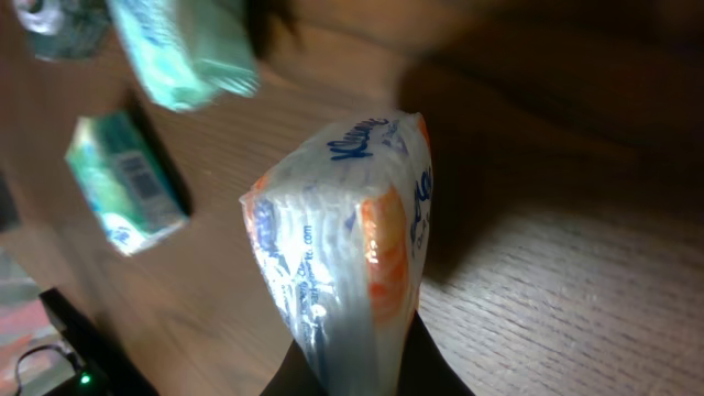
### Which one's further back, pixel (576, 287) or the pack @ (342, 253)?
pixel (576, 287)

